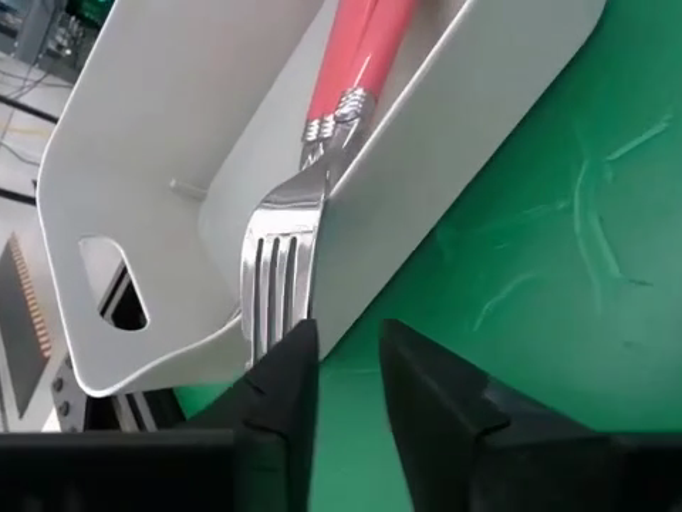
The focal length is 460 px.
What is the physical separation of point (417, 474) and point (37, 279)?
133.81 inches

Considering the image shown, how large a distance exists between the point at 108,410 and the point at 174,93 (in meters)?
0.18

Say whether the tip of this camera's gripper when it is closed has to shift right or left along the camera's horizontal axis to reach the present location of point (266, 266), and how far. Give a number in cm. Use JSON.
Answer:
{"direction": "left", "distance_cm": 2.0}

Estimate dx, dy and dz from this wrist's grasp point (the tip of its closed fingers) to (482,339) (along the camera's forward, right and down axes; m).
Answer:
(0.037, 0.042, 0.006)

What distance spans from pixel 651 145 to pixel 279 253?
0.347ft

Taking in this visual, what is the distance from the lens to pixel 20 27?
212.5 cm

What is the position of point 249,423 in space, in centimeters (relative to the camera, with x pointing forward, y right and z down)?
(5.9, -1.2, 2.2)

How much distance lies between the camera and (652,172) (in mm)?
130

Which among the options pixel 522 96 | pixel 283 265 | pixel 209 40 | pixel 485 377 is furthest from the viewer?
pixel 209 40

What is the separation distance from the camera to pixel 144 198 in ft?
0.74

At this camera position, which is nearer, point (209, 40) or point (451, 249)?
point (451, 249)

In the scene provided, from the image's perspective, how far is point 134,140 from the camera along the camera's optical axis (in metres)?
0.21

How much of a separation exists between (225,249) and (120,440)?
20.2 cm

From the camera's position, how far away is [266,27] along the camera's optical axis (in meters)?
0.21

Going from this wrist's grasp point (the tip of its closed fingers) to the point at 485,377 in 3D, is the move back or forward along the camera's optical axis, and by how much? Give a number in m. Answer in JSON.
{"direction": "back", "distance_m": 0.033}

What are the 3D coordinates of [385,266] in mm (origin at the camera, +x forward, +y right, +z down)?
(160, 15, 4)

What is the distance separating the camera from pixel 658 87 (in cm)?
13.4

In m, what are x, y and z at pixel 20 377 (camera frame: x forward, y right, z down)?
(2.664, -1.978, 0.750)

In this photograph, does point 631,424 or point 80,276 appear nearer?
point 631,424

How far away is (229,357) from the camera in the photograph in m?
0.15

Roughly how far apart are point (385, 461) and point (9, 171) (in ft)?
12.46

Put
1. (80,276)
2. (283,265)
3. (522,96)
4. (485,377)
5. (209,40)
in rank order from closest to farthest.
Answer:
(485,377) < (283,265) < (522,96) < (80,276) < (209,40)

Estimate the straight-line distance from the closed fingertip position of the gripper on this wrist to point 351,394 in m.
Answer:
0.07

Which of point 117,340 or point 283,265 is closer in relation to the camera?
point 283,265

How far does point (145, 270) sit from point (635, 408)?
18.0 centimetres

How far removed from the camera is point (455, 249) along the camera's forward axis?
0.524 feet

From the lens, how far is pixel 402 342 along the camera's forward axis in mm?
92
